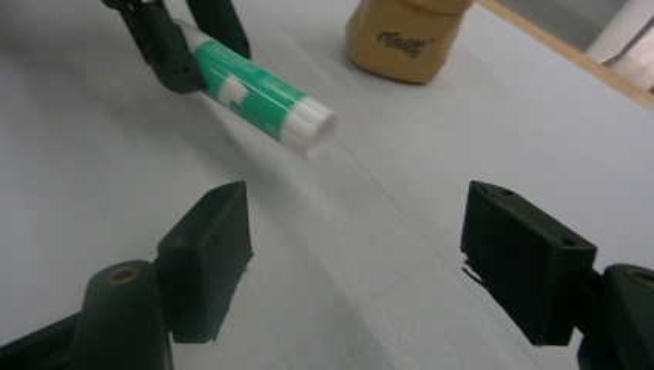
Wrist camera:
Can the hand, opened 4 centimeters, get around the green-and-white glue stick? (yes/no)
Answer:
Yes.
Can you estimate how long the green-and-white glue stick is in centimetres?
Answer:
6.9 centimeters.
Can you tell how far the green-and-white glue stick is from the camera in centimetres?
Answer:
14.4 centimeters.
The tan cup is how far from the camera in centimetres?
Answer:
23.4 centimeters.
